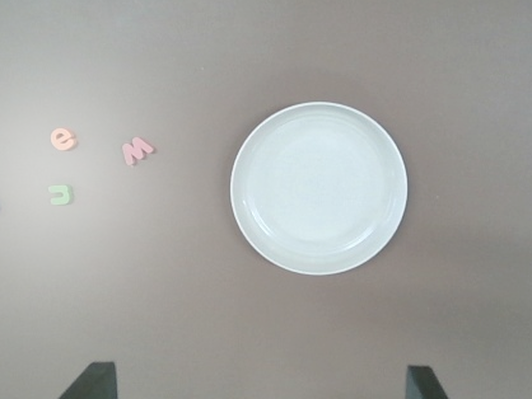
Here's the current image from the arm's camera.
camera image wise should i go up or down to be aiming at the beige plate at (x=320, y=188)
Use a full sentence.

To face the beige plate at (x=320, y=188) head-on, the arm should shift in its camera frame up.

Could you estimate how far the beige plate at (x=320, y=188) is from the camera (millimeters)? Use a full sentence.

As far as I can tell, the beige plate at (x=320, y=188) is 573 mm from the camera.

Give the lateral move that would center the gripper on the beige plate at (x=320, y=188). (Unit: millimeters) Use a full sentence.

Measured sideways from the fingers, the position of the beige plate at (x=320, y=188) is 40 mm right.

